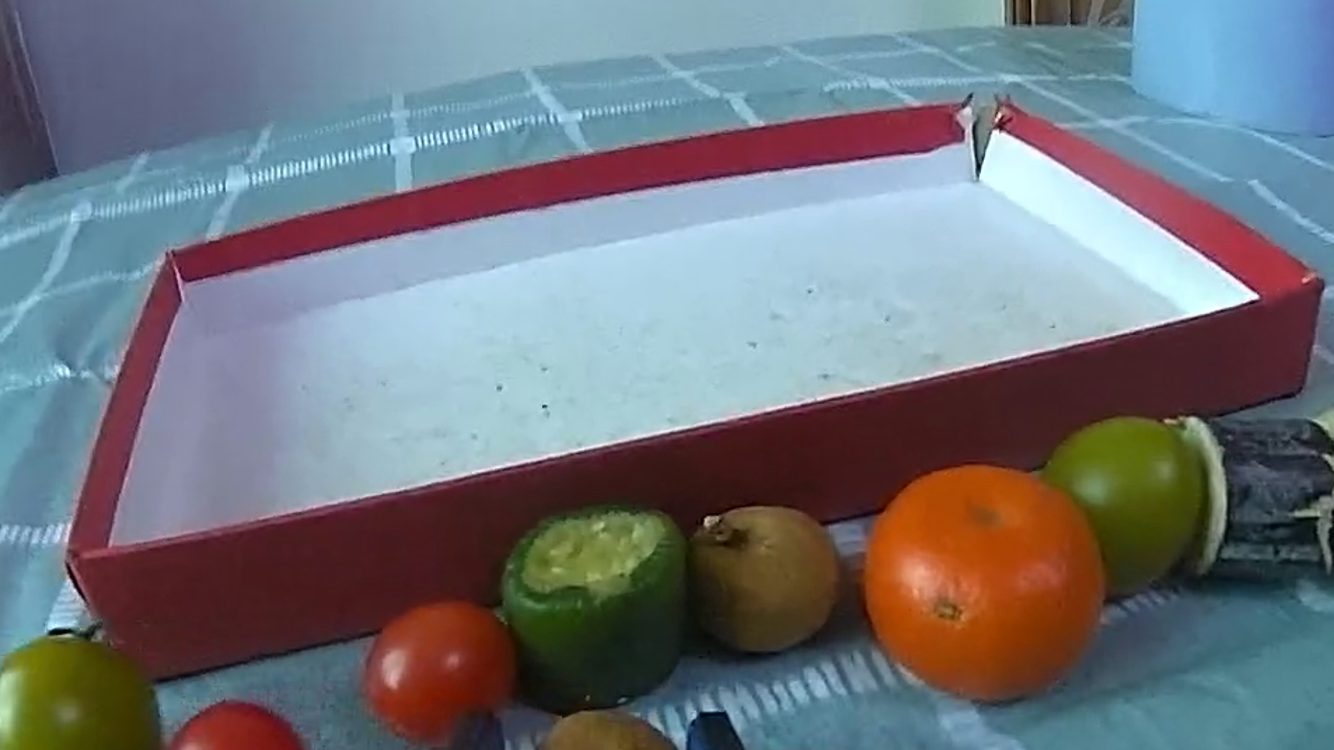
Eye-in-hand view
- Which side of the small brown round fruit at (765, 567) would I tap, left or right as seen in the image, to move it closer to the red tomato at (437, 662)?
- right
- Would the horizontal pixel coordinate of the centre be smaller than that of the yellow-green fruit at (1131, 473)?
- yes
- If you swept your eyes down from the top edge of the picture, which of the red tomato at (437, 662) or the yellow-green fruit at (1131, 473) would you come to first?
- the yellow-green fruit
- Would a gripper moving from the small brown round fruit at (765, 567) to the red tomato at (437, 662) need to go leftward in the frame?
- yes
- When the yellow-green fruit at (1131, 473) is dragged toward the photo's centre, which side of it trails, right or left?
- right
